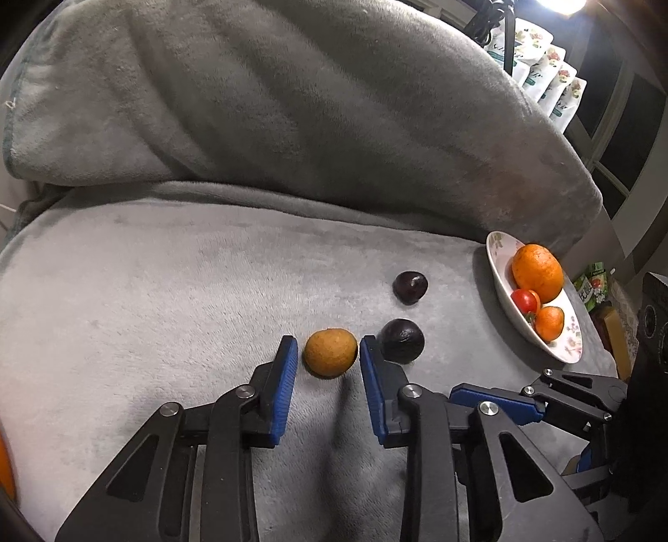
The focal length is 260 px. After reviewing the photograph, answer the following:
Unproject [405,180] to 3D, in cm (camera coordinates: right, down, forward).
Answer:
(6.5, -8.2, 20.1)

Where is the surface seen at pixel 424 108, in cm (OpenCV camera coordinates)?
(6.8, -12.1, 14.6)

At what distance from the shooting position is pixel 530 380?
165 mm

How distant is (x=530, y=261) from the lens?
8.39 inches

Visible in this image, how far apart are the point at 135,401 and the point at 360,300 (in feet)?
0.480

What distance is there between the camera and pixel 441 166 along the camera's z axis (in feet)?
0.613

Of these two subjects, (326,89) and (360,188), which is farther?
(360,188)

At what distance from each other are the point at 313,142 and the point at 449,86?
11.1 cm

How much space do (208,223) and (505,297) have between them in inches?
9.69

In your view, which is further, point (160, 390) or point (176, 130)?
point (176, 130)

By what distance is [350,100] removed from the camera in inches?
5.50

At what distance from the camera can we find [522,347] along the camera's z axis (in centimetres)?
18.9

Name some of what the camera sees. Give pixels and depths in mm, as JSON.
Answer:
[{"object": "grey blanket", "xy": [166, 292], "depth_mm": 127}, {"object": "small orange-brown fruit", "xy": [331, 352], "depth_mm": 120}]

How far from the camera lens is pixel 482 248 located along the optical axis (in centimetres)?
27.4

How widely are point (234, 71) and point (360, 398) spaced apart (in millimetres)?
207

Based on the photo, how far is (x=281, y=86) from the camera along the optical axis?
0.416ft

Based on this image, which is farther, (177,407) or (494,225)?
(494,225)

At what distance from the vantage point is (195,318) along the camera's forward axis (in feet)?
0.408
